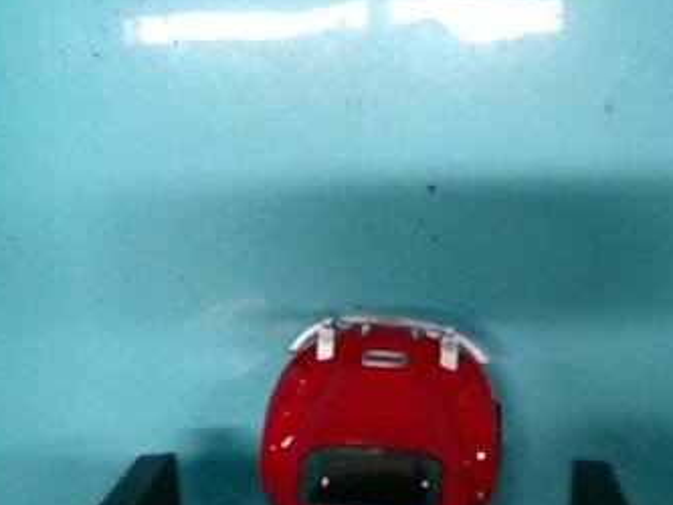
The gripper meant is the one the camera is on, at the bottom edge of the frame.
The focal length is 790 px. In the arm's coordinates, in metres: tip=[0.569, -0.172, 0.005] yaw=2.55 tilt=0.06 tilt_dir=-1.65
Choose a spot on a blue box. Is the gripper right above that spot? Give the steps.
Blue box: pixel (631, 49)
Spot straight below the gripper: (380, 489)
Gap right in the picture ≈ 0.052 m
Gap up in the picture ≈ 0.091 m
Picture right, in the arm's axes = (cos(yaw), sin(yaw)) = (cos(2.55), sin(2.55)) = (-0.830, 0.558)
Picture up, in the arm's axes = (-sin(yaw), cos(yaw)) = (-0.558, -0.830)
Move = gap right × picture right + gap up × picture up = 0.052 × (-0.830, 0.558) + 0.091 × (-0.558, -0.830) = (-0.094, -0.047) m
Goal = tip + move = (0.569, -0.172) + (-0.094, -0.047) = (0.475, -0.219) m
Distance to move = √((-0.094)² + (-0.047)²) = 0.105 m
Lined up (within 0.02 m)? 0.105 ≥ 0.02, so no
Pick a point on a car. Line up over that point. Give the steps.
Car: pixel (382, 419)
Spot straight below the gripper: (380, 489)
Gap right in the picture ≈ 0.003 m
Gap up in the picture ≈ 0.022 m
Picture right, in the arm's axes = (cos(yaw), sin(yaw)) = (cos(2.55), sin(2.55)) = (-0.830, 0.558)
Picture up, in the arm's axes = (-sin(yaw), cos(yaw)) = (-0.558, -0.830)
Move = gap right × picture right + gap up × picture up = 0.003 × (-0.830, 0.558) + 0.022 × (-0.558, -0.830) = (-0.015, -0.017) m
Goal = tip + move = (0.569, -0.172) + (-0.015, -0.017) = (0.554, -0.189) m
Distance to move = √((-0.015)² + (-0.017)²) = 0.023 m
Lined up to begin with (within 0.02 m)? 0.023 ≥ 0.02, so no
